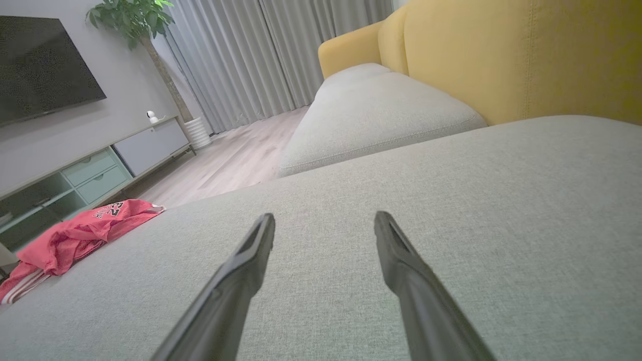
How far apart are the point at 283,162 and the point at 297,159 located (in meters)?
0.049

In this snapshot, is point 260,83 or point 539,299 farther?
point 260,83

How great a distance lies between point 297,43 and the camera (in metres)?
3.269

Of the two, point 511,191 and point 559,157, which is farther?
point 559,157

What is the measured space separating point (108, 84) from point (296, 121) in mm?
1947

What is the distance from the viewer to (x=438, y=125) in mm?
577

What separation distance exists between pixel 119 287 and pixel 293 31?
12.160ft

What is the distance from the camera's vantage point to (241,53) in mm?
3399

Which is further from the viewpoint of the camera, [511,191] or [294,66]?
[294,66]

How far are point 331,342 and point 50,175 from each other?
7.807 ft

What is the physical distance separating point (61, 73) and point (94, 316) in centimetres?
279.6

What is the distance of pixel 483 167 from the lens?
0.985 feet

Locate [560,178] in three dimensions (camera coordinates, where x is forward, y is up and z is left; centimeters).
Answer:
(24.4, 2.3, -24.5)

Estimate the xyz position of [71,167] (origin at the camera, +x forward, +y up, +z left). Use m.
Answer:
(1.718, 0.238, 1.805)

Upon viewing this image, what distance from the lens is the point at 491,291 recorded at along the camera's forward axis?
17.4 cm

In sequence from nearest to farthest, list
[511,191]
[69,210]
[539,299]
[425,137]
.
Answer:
[539,299], [511,191], [425,137], [69,210]

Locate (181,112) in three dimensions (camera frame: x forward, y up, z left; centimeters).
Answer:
(314.1, 113.1, 179.8)

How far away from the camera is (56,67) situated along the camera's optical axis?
6.261 feet

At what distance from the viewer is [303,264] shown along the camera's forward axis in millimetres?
248

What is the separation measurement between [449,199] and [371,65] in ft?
6.921

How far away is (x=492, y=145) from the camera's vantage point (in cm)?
34.2

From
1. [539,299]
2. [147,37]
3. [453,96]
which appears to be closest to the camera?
[539,299]

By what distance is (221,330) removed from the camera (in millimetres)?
63
